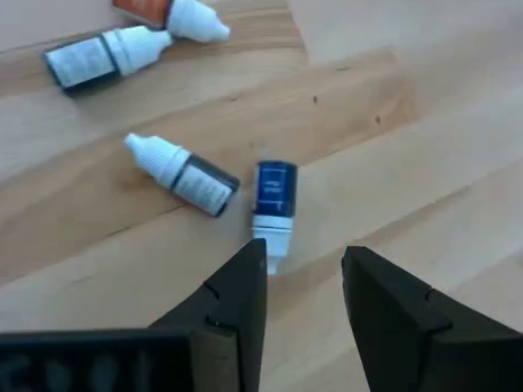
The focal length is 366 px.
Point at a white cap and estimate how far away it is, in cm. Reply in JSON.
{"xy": [140, 47], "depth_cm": 14.6}
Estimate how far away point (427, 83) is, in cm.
20.1
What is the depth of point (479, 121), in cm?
20.9
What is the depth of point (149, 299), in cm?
15.6
